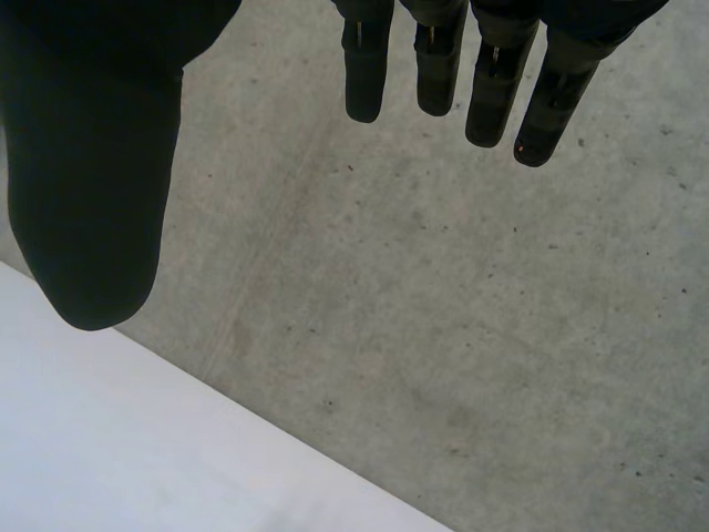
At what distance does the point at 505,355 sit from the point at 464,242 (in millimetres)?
176

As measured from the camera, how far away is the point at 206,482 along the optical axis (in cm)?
52.5

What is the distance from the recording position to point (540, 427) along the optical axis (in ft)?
2.062

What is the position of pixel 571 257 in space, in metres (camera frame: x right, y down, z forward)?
(0.313, -0.007, 0.618)

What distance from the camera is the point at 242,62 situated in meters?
0.714

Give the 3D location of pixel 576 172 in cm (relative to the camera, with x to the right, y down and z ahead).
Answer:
(32.0, -12.8, 61.5)

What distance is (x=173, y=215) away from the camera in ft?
2.431

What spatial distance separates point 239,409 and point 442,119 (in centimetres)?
55.4

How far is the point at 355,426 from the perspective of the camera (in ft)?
2.241

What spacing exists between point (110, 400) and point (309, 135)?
478 mm

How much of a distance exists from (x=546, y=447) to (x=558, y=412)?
0.054 meters

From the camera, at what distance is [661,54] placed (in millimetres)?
590

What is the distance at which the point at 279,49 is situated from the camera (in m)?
0.701

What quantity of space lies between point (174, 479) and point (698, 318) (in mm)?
703

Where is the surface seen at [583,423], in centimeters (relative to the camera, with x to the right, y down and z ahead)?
(33.2, 23.0, 61.7)

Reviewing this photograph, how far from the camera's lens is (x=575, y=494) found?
0.620 meters

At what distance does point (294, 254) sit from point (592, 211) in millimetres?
444

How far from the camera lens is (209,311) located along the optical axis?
73.0cm
